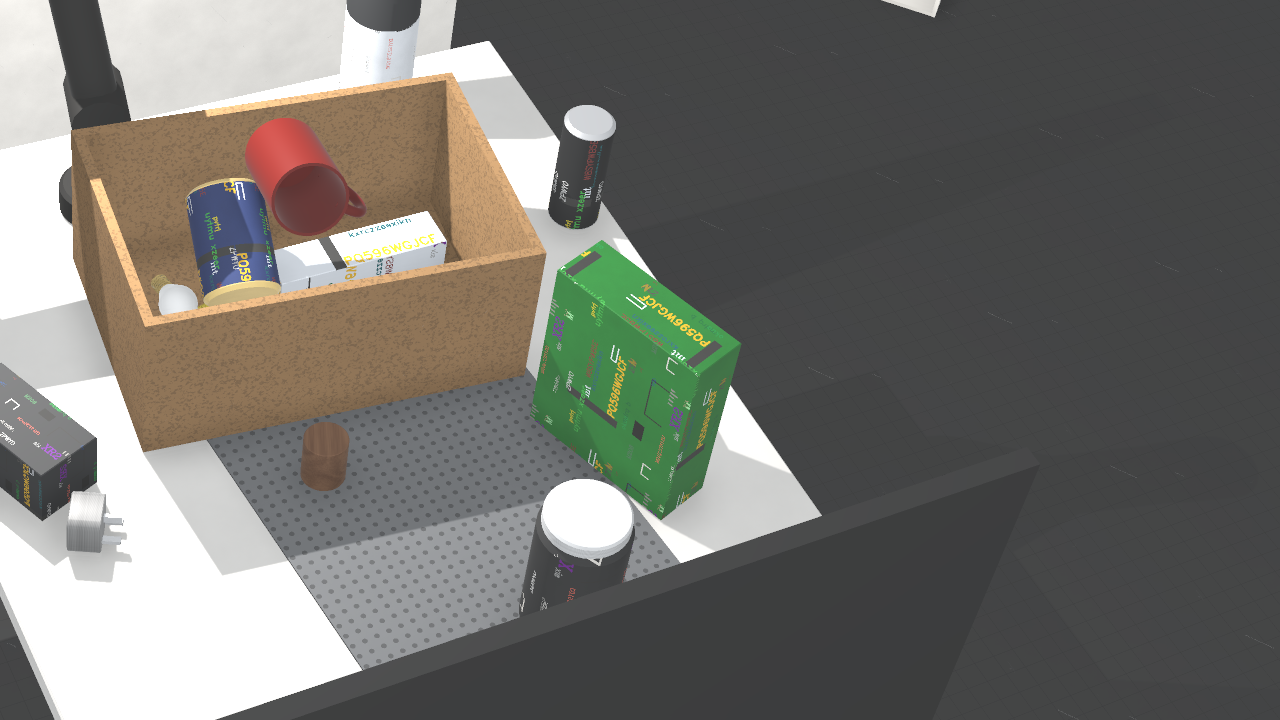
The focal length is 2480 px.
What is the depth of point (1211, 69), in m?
4.25
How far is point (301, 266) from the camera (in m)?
2.43
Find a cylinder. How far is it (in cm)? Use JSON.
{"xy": [324, 456], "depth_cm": 225.9}
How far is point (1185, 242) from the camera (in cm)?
393.7
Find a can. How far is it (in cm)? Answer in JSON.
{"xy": [581, 167], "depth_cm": 251.7}
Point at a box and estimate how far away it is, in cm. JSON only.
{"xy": [362, 253], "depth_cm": 245.1}
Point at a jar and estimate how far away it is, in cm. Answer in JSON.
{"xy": [577, 544], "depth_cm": 210.7}
